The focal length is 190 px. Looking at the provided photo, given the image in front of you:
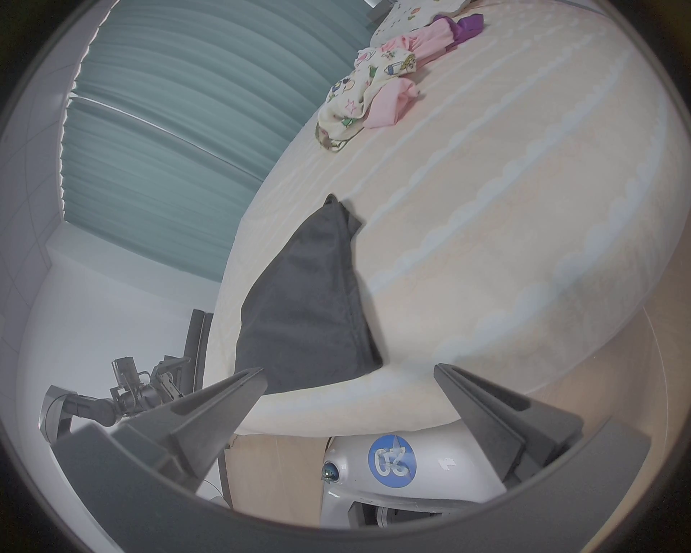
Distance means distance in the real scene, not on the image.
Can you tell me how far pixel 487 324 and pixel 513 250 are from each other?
0.049 m

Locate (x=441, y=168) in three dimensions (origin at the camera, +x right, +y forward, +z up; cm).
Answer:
(9.0, 14.8, 10.2)

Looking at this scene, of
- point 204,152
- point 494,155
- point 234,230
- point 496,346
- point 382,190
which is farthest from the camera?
point 234,230

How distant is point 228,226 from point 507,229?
221.9 centimetres

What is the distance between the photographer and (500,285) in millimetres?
91

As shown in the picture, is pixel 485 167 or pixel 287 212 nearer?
pixel 485 167

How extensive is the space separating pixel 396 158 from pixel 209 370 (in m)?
0.926

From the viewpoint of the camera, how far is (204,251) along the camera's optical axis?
1902 mm

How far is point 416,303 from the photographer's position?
0.130 metres

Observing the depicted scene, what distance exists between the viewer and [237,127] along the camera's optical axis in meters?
1.097

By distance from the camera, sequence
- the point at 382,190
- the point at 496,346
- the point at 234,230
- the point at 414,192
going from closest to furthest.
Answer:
the point at 496,346 < the point at 414,192 < the point at 382,190 < the point at 234,230

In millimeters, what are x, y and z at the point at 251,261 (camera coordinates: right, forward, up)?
(-298, 551, 50)

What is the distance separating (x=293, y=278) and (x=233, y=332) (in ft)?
1.211

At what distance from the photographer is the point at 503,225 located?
0.097 m

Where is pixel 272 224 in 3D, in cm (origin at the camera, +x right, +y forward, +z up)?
(-21.0, 50.6, 15.1)

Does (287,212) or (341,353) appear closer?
(341,353)

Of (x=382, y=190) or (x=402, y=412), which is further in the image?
(x=382, y=190)

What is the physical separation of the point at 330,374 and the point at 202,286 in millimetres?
2715

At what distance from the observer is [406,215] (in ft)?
0.537

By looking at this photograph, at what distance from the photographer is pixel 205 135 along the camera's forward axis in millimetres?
1050

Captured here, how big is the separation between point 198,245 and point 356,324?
242.7 cm

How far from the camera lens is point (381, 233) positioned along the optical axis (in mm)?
179

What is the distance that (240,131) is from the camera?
3.690ft
